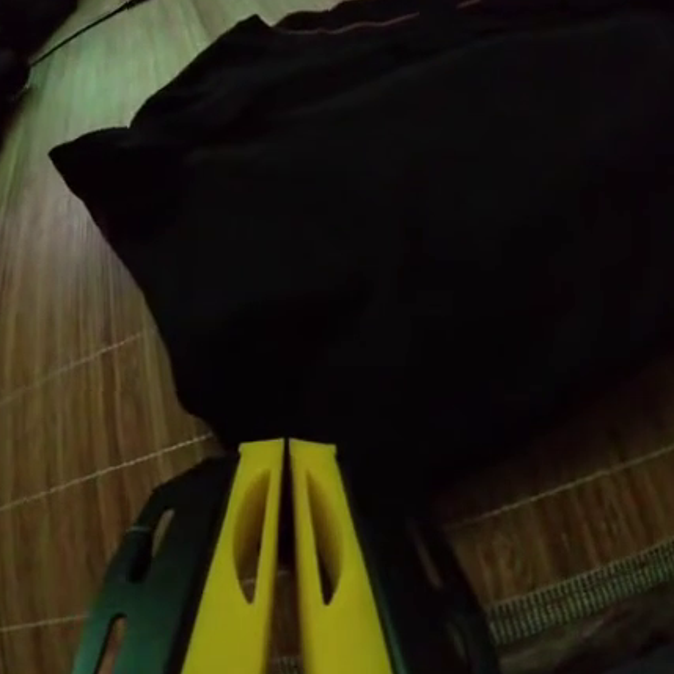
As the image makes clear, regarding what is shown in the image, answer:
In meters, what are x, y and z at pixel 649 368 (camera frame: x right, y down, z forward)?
(0.139, 0.005, 0.173)

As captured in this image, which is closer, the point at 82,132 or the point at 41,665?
the point at 41,665

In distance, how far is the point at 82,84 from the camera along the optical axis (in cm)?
42.8

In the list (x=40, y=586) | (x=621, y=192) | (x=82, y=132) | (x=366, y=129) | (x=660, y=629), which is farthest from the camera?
(x=82, y=132)

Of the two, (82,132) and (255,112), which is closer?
(255,112)

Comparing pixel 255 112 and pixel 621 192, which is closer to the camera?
pixel 621 192

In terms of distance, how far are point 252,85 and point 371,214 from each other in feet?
0.538

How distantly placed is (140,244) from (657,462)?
29.1cm

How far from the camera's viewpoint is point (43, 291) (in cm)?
27.3

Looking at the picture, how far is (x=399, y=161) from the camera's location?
0.819ft

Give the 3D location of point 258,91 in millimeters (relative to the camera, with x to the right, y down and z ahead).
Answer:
(-51, -181, 302)

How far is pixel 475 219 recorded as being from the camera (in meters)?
0.221

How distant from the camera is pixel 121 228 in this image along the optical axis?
263 millimetres

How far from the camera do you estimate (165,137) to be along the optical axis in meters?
0.294

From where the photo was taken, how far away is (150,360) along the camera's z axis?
0.224 metres

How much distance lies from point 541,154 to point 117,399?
0.272m

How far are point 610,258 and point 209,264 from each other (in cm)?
20.3

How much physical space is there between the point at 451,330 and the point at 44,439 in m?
0.226

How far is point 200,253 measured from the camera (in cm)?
24.0

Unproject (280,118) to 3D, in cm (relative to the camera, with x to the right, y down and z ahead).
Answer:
(-3.4, -14.8, 28.5)

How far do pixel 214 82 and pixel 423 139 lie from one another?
6.96 inches

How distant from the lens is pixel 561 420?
0.168m

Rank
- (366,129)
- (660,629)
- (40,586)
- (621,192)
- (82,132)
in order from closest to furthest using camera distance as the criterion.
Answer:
(660,629)
(40,586)
(621,192)
(366,129)
(82,132)
